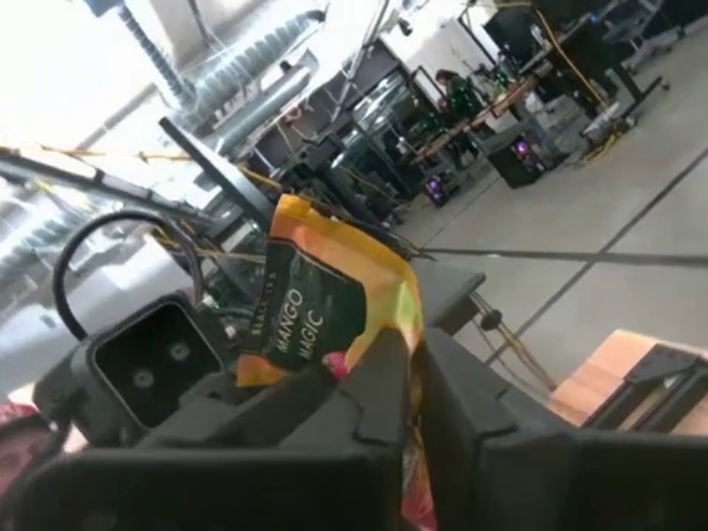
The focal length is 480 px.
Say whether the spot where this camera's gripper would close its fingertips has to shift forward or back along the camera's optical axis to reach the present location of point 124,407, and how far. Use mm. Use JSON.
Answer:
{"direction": "forward", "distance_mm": 84}

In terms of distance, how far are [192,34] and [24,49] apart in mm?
1549

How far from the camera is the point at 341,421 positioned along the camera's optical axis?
6.4 centimetres

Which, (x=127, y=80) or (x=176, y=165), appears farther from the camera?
(x=176, y=165)

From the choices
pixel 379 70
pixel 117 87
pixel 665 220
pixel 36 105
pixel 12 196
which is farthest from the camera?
pixel 379 70

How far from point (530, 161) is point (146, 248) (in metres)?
3.945

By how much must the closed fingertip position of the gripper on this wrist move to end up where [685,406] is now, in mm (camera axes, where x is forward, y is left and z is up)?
(370, -328, -126)

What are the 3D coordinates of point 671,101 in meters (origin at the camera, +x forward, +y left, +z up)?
(3.759, -2.553, 1.319)

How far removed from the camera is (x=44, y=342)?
4678mm

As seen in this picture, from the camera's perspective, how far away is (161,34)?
136.44 inches

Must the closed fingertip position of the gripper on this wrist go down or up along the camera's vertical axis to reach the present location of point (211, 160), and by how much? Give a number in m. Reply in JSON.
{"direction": "up", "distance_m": 0.179}

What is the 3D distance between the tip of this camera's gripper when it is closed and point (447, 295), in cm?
73.2

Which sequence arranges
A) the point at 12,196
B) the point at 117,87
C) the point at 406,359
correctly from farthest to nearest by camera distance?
the point at 12,196 > the point at 117,87 > the point at 406,359

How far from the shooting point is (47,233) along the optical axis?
13.758 feet

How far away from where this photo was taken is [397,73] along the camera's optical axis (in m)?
5.254

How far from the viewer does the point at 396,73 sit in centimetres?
526.0

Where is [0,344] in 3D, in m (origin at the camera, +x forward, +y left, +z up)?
(4.506, 3.328, -0.745)

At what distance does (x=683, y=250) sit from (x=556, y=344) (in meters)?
0.719

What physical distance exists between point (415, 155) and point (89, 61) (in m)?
3.279

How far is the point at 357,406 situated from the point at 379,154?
5.494m

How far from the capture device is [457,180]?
18.316 ft

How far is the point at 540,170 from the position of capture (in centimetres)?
457.4

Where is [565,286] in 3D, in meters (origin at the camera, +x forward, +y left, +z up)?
(2.700, -1.211, -0.123)

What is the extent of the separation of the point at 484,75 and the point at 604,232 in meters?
2.732

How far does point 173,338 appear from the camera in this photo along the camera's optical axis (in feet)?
0.692

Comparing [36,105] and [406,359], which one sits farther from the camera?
[36,105]

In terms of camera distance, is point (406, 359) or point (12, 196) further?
point (12, 196)
